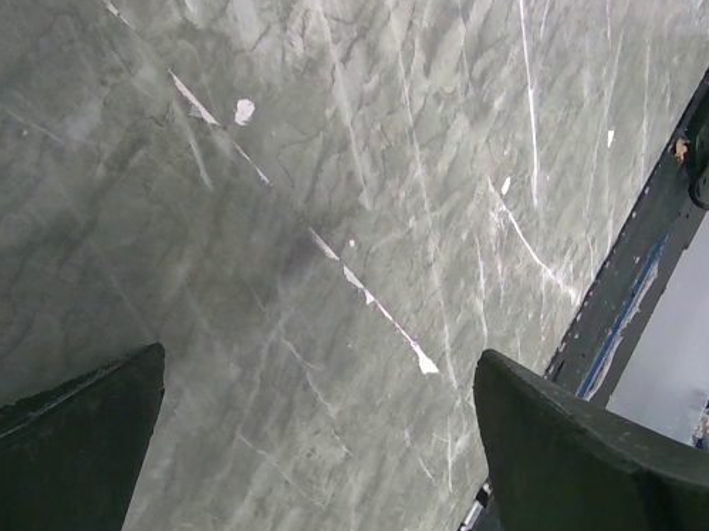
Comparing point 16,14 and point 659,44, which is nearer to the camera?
point 16,14

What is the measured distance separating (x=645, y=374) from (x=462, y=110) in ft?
1.200

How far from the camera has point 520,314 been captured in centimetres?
29.7

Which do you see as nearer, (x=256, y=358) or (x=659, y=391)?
(x=256, y=358)

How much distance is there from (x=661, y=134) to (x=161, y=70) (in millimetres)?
349

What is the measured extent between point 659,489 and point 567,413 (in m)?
0.033

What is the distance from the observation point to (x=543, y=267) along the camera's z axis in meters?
0.302

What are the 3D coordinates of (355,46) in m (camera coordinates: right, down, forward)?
(0.000, -0.068, 0.175)

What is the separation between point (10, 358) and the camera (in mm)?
123

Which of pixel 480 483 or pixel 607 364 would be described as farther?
pixel 607 364

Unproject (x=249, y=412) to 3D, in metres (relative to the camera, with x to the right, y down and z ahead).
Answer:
(-0.034, 0.048, 0.179)

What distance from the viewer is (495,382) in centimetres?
12.7

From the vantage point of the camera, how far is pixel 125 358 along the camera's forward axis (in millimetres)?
136

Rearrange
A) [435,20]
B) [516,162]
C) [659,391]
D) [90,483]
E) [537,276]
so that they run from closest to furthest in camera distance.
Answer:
[90,483] < [435,20] < [516,162] < [537,276] < [659,391]

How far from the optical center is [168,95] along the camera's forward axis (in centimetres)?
13.6

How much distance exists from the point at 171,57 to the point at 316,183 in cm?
5.8

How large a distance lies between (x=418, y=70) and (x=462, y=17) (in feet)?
0.097

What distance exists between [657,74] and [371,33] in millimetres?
248

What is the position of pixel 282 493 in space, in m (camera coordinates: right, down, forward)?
(-0.027, 0.084, 0.199)

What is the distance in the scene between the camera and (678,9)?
0.344m

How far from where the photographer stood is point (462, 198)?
23.5cm

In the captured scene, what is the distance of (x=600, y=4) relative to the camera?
0.909ft

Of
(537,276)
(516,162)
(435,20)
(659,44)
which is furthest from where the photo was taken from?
(659,44)
